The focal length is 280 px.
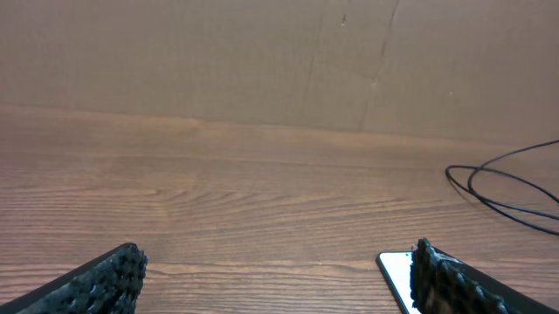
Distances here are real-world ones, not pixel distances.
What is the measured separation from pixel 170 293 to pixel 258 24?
0.470m

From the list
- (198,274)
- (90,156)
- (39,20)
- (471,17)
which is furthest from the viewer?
(471,17)

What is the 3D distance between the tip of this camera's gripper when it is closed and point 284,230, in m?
0.260

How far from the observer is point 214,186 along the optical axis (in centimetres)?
40.8

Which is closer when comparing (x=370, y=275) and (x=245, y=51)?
(x=370, y=275)

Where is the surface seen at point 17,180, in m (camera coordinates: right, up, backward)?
(-0.339, -0.030, -0.363)

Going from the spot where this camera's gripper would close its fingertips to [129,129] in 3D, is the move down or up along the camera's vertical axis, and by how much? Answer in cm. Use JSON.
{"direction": "up", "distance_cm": 8.6}

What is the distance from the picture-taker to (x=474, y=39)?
600 millimetres

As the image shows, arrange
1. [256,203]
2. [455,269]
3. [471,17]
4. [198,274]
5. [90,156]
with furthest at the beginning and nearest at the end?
1. [471,17]
2. [90,156]
3. [256,203]
4. [198,274]
5. [455,269]

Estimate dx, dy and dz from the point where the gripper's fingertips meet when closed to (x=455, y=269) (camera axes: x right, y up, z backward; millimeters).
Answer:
(47, 4, 22)

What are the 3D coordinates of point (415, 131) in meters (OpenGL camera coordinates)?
(0.329, 0.064, -0.689)

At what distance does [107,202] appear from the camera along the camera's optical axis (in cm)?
34.9

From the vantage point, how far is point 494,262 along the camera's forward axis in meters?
0.350

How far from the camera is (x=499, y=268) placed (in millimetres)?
342

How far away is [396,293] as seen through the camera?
28.6 cm

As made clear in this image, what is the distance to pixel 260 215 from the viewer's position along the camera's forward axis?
36.9 centimetres

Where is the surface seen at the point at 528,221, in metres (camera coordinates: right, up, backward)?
(0.388, -0.099, -0.438)

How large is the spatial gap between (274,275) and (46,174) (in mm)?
340

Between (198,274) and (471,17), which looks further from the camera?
(471,17)

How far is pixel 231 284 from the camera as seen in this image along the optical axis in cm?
27.5

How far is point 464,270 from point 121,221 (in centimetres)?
34.5

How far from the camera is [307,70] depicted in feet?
1.926

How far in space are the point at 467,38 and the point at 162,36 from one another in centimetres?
62.2

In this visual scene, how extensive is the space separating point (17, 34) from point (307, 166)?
22.14 inches

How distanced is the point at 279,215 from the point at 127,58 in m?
0.423

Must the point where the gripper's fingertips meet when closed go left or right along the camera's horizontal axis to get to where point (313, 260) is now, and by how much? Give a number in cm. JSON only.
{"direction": "right", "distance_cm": 3.7}

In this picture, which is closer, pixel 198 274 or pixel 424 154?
pixel 198 274
